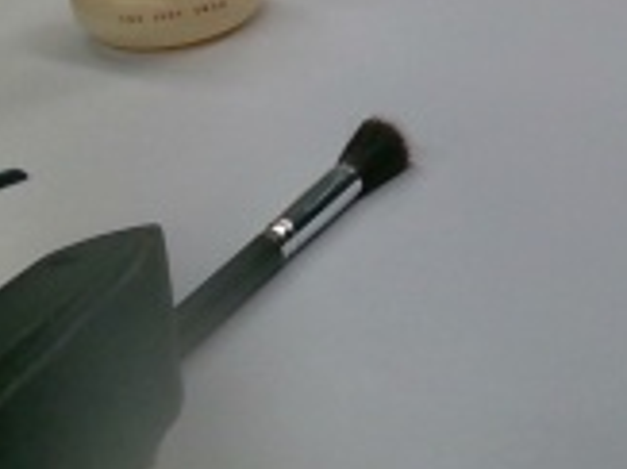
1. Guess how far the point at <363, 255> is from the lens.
11.3 inches
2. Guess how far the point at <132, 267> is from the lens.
3.4 inches
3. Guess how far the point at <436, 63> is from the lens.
15.7 inches
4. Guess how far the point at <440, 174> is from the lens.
12.5 inches
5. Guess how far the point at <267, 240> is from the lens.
11.2 inches
